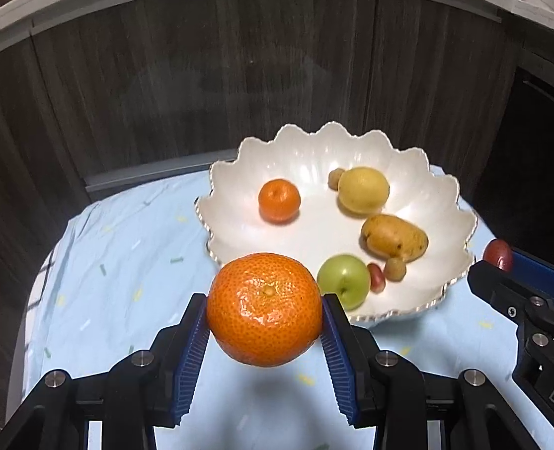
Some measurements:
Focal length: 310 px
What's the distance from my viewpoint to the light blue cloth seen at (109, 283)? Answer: 29.0 centimetres.
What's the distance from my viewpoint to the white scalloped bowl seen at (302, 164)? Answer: 39.2 centimetres.
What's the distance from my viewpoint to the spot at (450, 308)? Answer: 26.7 centimetres.
